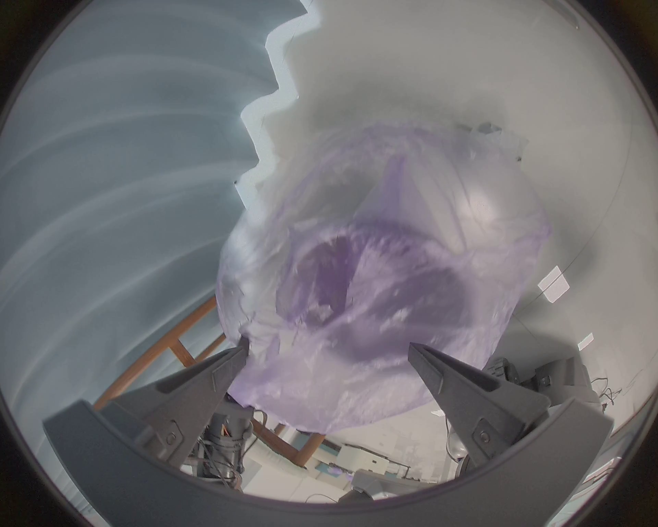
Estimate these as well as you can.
[INFO] less depth (pixel (245, 196) vs pixel (227, 135)): pixel (227, 135)
[INFO] farther target (pixel (200, 151), pixel (250, 147)): pixel (250, 147)
[INFO] depth of pixel (226, 163) (inches): 13
[INFO] pixel (250, 180) depth (from camera) (inches): 19
